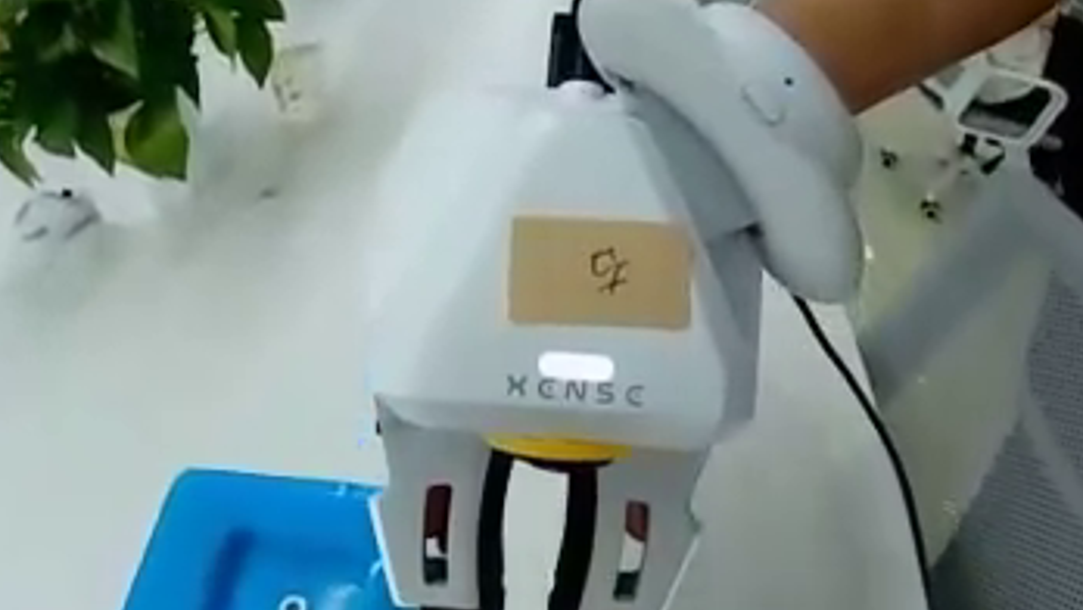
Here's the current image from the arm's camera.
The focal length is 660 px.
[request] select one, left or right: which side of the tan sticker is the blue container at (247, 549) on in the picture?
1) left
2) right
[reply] 1
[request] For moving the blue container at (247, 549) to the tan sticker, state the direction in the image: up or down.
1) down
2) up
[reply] 2
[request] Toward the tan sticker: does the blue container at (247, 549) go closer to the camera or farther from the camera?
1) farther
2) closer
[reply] 2
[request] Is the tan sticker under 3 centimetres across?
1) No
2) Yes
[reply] 2
